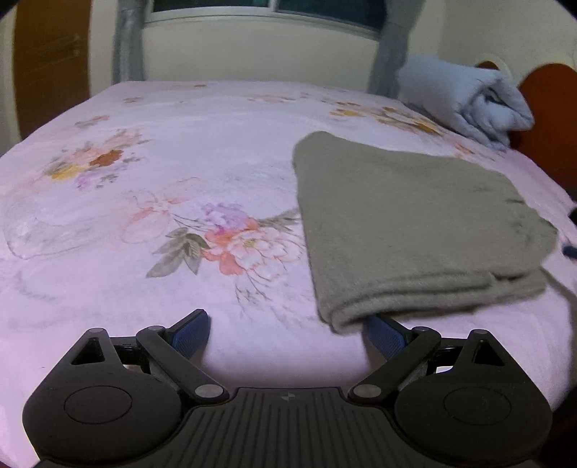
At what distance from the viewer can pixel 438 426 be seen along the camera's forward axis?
0.140ft

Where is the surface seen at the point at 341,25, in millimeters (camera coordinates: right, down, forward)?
(346, -1469, 1294)

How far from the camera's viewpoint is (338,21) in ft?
4.184

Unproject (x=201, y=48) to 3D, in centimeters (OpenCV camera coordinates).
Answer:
(-54.0, -123.8, 126.2)

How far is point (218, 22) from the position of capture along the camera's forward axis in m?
1.178

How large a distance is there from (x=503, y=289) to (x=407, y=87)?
1279 mm

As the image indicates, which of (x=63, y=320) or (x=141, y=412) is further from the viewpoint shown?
(x=63, y=320)

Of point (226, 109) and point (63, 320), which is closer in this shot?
point (63, 320)

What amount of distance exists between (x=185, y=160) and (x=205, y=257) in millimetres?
200

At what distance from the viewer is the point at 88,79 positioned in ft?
3.771

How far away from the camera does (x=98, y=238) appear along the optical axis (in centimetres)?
19.8

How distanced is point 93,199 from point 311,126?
411 millimetres

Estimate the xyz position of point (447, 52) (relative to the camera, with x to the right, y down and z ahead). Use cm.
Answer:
(112.2, -139.7, 127.5)

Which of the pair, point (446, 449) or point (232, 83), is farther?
point (232, 83)

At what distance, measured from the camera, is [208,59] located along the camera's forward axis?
1.316 m

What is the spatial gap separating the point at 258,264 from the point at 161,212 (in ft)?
0.377

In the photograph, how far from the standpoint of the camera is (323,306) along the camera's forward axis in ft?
0.526

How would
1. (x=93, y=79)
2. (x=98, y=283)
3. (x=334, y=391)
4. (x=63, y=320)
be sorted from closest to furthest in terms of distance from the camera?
(x=334, y=391), (x=63, y=320), (x=98, y=283), (x=93, y=79)

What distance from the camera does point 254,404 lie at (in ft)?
0.186

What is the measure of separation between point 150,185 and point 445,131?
0.948 meters

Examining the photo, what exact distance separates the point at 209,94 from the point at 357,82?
1275 mm

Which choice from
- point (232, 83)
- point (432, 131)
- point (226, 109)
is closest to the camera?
point (226, 109)

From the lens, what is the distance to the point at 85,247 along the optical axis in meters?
0.188
